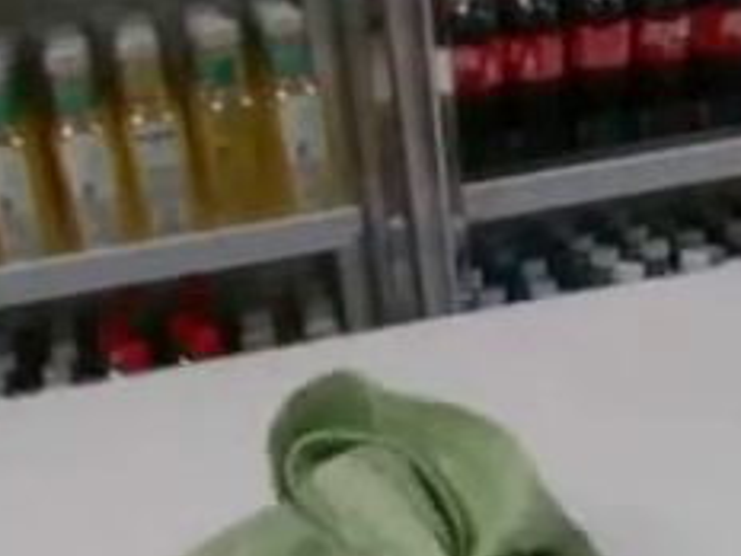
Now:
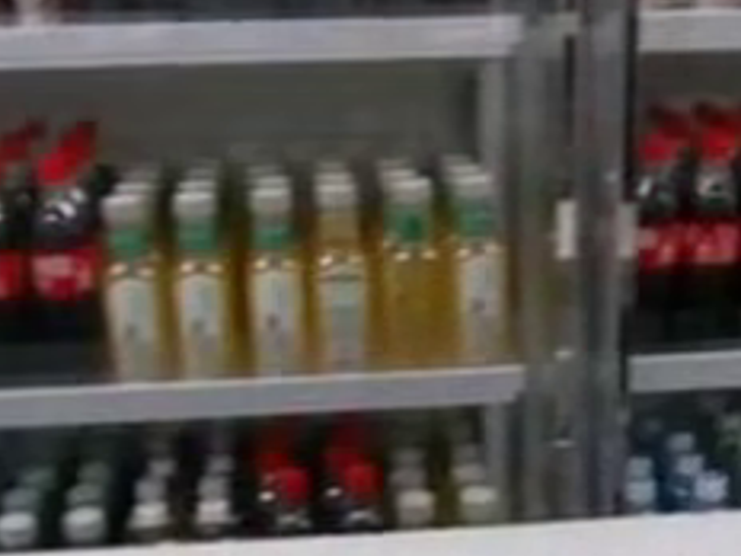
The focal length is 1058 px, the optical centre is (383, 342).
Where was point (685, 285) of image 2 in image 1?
[516, 104]
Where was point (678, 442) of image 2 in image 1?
[531, 269]
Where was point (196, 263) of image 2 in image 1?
out of view
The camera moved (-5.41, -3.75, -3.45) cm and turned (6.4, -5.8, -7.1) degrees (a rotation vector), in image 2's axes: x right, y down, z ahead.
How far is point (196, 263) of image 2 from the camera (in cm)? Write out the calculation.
Same point in image 1: out of view, so can't triangulate
Estimated depth ≈ 108.8 cm
